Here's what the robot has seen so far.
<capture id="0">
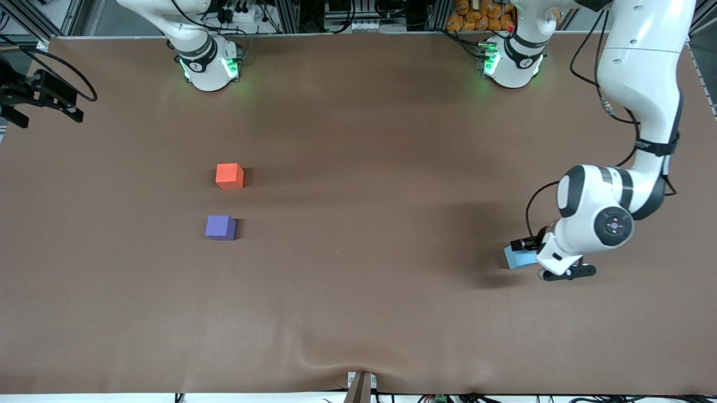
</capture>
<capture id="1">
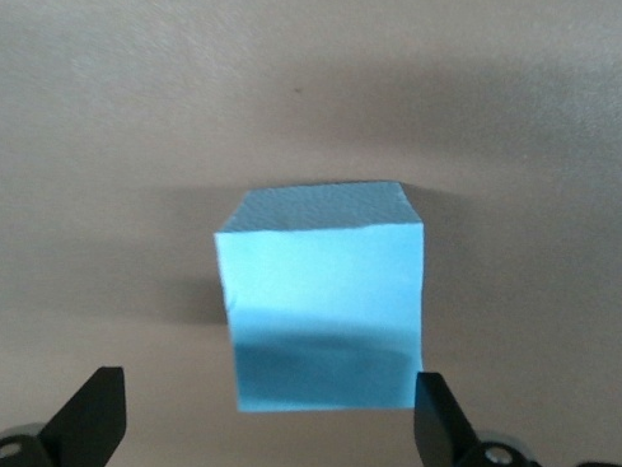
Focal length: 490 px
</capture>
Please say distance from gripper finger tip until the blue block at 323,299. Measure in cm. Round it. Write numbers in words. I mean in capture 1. five centimetres
